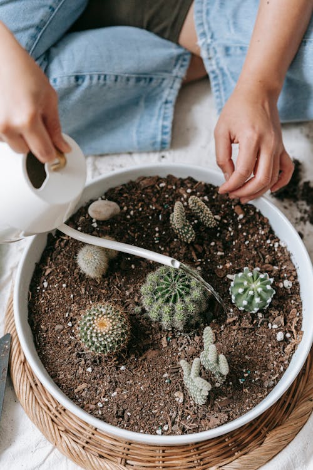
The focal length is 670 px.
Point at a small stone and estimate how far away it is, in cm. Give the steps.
Position in the image: (103, 210)
Opposite edges: (88, 211), (119, 208)
Size in the image = √((119 - 88)² + (211 - 208)²) = 31 px
True size ≈ 4.0 cm
Depth = focal length × true size / size in the image = 670 × 4.0 / 31 = 86.5 cm
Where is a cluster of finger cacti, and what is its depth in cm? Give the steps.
Position in the image: (209, 365)
Opposite edges: (194, 402), (211, 329)
Size in the image = √((211 - 194)² + (402 - 329)²) = 75 px
True size ≈ 8.3 cm
Depth = focal length × true size / size in the image = 670 × 8.3 / 75 = 74.1 cm
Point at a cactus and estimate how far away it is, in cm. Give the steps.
Position in the image: (173, 298)
Opposite edges: (146, 281), (200, 316)
Size in the image = √((200 - 146)² + (316 - 281)²) = 64 px
True size ≈ 7.6 cm
Depth = focal length × true size / size in the image = 670 × 7.6 / 64 = 79.6 cm
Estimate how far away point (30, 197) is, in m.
0.634
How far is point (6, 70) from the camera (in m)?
0.611
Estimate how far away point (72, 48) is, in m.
0.935
